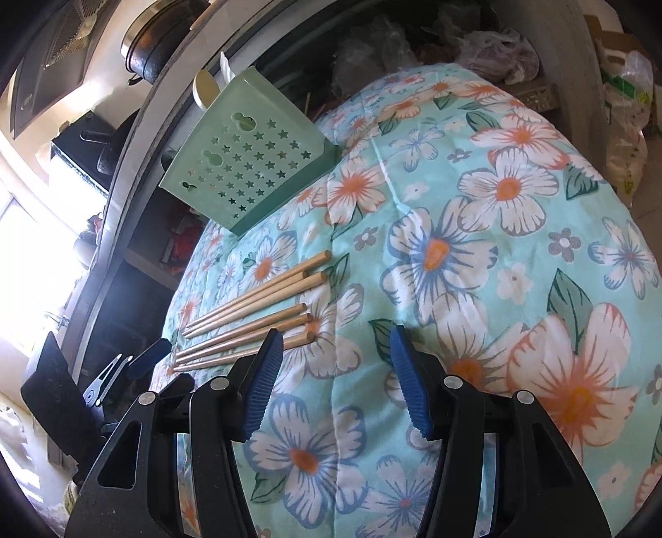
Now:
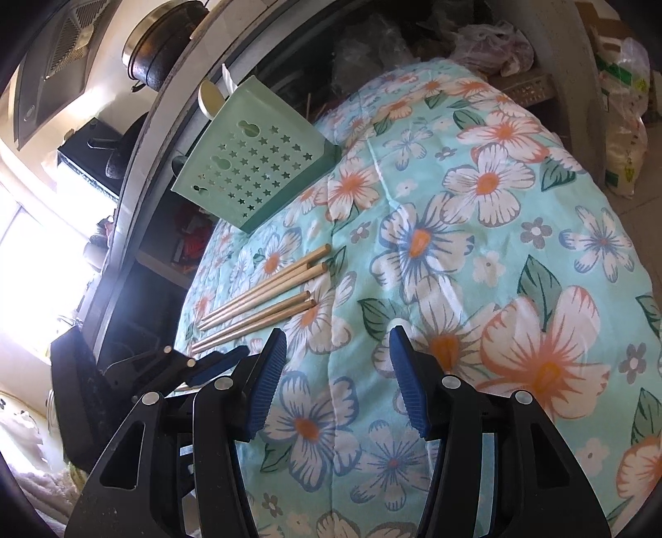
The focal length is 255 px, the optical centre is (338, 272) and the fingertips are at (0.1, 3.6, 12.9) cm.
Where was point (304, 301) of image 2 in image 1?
[299, 315]
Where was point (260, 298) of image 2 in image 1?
[250, 307]
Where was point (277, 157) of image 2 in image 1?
[272, 154]
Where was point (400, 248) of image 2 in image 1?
[413, 260]
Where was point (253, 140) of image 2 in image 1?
[248, 134]
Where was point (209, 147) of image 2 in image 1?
[201, 140]
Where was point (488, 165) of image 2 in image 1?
[507, 169]
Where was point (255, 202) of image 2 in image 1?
[247, 203]
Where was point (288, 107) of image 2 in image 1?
[287, 101]
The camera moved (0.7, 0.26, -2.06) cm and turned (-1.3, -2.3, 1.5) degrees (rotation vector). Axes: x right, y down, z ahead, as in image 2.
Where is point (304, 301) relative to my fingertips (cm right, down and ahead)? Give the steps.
In image 1: (299, 315)
Lens distortion: small
With the camera's turn undone = (299, 315) rotated by (1.3, 2.3, -1.5) degrees = (311, 310)
Disparity in y = 310 - 301 = 9 px, too small to triangulate
Estimated depth ~ 17.3 cm
Right of the camera = (x - centre x) * depth / focal length = (304 - 338) * 17.3 / 255 = -2.3 cm
Down from the camera = (y - centre y) * depth / focal length = (301 - 272) * 17.3 / 255 = 2.0 cm
Offset = (right, down, depth) - fingertips = (-2.3, 2.0, 17.3) - (0.1, 3.6, 12.9) = (-2.4, -1.6, 4.4) cm
Would the fingertips close on that exact spot? no
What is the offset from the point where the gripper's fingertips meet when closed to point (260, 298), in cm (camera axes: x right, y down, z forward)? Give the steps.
In image 1: (250, 307)
Lens distortion: small
With the camera's turn undone = (250, 307) rotated by (1.3, 2.3, -1.5) degrees = (262, 303)
Disparity in y = 303 - 298 = 5 px, too small to triangulate
Estimated depth ~ 21.3 cm
Right of the camera ~ -6.8 cm
Down from the camera ~ 2.3 cm
Offset = (right, down, depth) - fingertips = (-6.8, 2.3, 21.3) - (0.1, 3.6, 12.9) = (-6.9, -1.3, 8.4) cm
Would the fingertips close on that exact spot? no
